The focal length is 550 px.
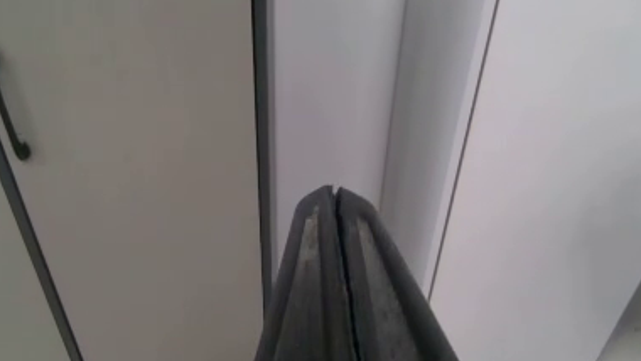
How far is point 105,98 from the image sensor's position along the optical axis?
18.09 inches

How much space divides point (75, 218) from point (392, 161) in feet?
1.401

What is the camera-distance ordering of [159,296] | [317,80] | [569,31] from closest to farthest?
[569,31], [159,296], [317,80]

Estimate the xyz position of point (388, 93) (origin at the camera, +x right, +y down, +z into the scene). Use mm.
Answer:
(90, -120, 785)

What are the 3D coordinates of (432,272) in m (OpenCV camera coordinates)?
(0.121, 0.103, 0.609)

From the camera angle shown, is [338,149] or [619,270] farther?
[338,149]

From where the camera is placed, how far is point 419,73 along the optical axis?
640 millimetres

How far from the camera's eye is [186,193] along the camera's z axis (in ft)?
1.706

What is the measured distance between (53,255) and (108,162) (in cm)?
14.2

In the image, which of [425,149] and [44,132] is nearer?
[44,132]

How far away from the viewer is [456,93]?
1.666 feet

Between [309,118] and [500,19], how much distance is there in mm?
382

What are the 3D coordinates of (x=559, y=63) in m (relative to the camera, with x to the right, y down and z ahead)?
(0.197, -0.097, 0.479)

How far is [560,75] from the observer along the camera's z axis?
48.5 centimetres

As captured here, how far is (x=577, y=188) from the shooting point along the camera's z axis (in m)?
0.559

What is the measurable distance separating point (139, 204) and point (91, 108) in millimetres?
106

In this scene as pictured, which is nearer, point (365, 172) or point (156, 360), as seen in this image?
point (156, 360)

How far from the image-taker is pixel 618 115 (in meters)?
0.514

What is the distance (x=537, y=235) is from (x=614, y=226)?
83mm

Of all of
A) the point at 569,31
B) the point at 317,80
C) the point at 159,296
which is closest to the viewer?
the point at 569,31

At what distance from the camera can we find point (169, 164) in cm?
50.0

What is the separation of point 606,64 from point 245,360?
0.504 meters

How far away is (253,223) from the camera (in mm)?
545
